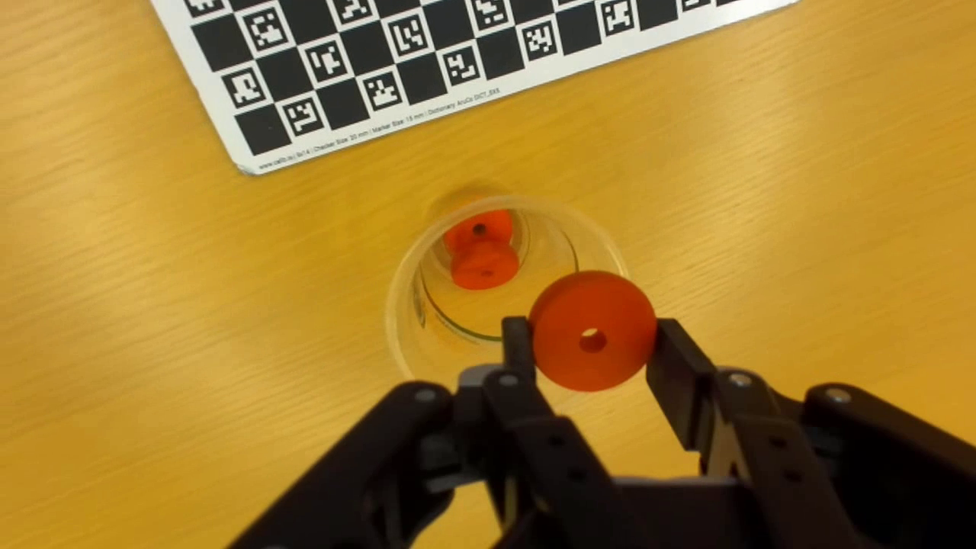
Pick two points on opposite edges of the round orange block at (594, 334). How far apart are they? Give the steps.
Actual size ≈ 3.6 cm
Endpoints: (586, 272), (602, 389)
Apparent size = √((602 − 586)² + (389 − 272)²) = 118 px
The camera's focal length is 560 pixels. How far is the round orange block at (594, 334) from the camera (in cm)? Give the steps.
Distance = focal length × actual size / apparent size = 560 × 3.6 / 118 = 17.1 cm
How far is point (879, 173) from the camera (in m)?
0.33
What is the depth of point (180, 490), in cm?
34.5
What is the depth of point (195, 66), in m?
0.25
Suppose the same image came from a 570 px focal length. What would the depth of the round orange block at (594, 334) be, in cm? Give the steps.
Distance = focal length × actual size / apparent size = 570 × 3.6 / 118 = 17.4 cm
